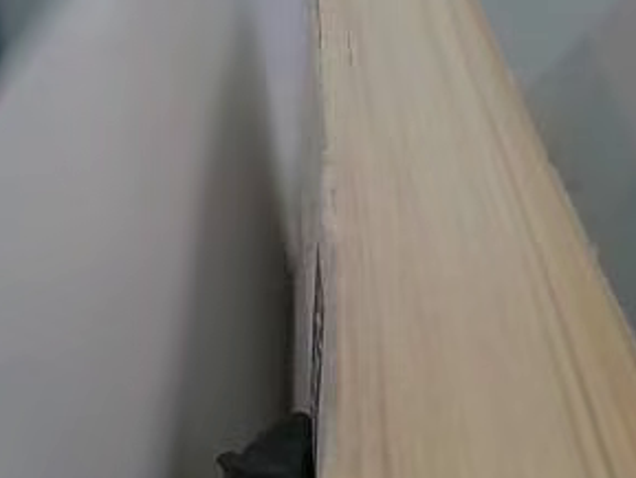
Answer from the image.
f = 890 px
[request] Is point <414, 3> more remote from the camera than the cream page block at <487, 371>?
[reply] yes
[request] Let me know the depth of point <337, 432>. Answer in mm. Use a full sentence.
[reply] Point <337, 432> has a depth from the camera of 65 millimetres.
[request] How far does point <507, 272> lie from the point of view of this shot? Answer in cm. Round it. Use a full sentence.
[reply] The distance from the camera to point <507, 272> is 8 centimetres.
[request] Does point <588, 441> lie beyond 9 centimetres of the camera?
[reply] no
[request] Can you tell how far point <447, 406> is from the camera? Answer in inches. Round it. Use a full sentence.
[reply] Measured from the camera, point <447, 406> is 3 inches away.
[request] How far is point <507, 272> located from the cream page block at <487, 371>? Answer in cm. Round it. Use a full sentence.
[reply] Measured in 3D, the distance from point <507, 272> to the cream page block at <487, 371> is 1 centimetre.
